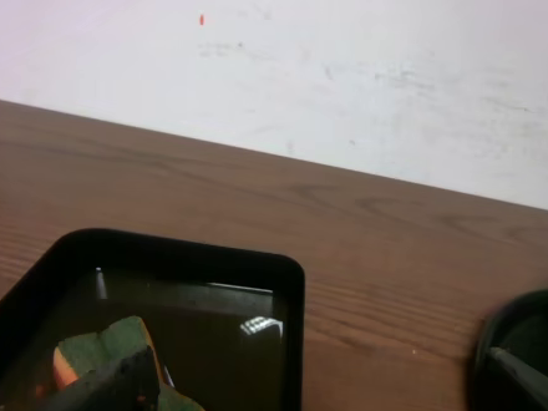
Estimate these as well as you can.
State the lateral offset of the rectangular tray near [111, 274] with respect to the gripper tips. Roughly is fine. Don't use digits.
Left by seventeen centimetres
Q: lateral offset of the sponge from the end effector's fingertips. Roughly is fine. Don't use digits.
Left by thirteen centimetres
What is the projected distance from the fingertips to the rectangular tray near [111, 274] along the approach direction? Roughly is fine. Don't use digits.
Twenty-one centimetres
